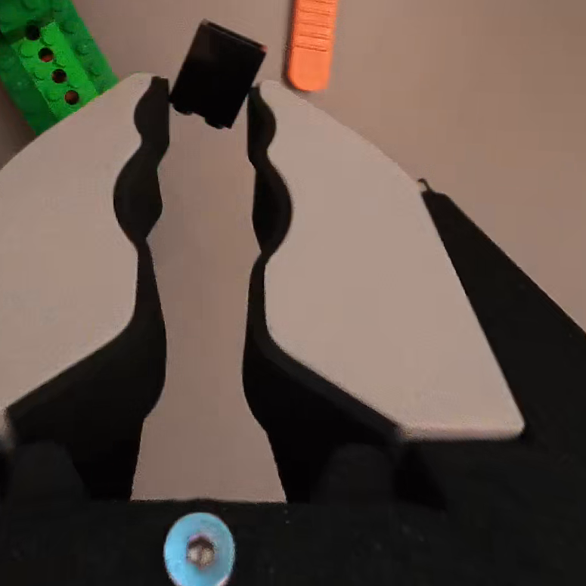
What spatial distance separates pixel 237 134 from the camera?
8.66 inches

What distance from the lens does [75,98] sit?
7.28 inches

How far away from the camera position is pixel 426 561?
58 mm

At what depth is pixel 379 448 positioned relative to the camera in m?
0.070

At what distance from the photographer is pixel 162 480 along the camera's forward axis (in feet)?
0.792

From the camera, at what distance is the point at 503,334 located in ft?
0.263

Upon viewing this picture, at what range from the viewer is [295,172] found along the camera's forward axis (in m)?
0.098

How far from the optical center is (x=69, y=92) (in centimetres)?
18.5
